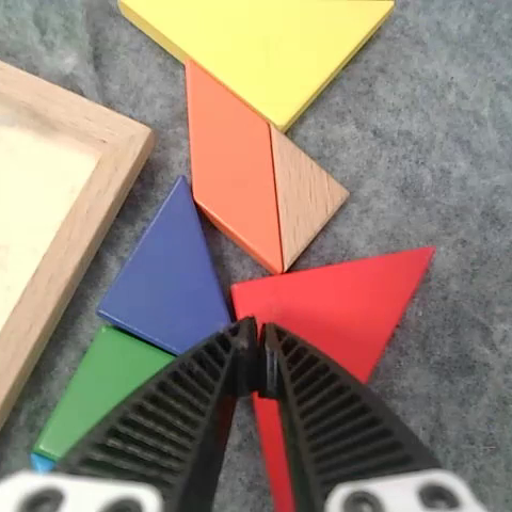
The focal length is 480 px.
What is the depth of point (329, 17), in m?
0.171
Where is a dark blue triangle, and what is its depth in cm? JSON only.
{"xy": [172, 278], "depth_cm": 14.1}
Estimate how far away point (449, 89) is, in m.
0.182
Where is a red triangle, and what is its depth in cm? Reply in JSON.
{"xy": [336, 303], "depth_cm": 14.8}
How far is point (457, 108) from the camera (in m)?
0.181
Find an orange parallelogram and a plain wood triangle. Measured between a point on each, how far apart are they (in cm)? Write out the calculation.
Orange parallelogram: at (236, 164), depth ≈ 15.3 cm
Plain wood triangle: at (304, 196), depth ≈ 15.6 cm
Difference in the image plane ≈ 2.4 cm
Depth difference = 15.6 - 15.3 = 0.3 cm
Straight-line distance = √(difference in the image plane² + depth difference²) = √(2.4² + 0.3²) = 2.4 cm
